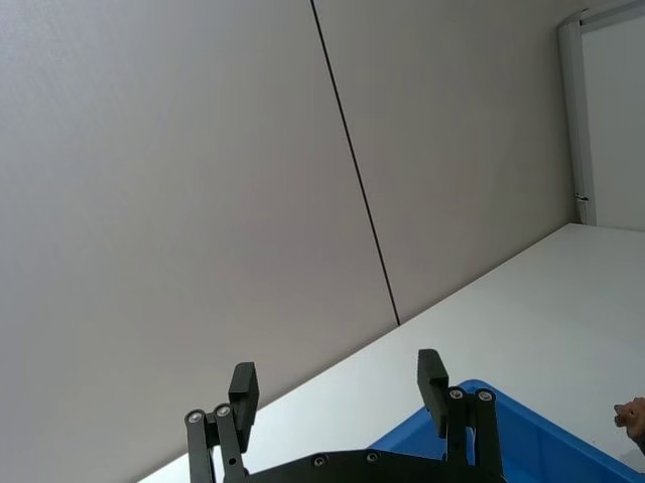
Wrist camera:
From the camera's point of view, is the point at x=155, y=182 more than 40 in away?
no
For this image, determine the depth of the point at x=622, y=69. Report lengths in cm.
57.3 cm
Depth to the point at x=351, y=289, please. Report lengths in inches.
21.9 in
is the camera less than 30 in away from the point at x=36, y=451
yes
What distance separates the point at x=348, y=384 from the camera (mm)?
497 mm
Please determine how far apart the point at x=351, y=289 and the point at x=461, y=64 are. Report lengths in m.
0.366 m
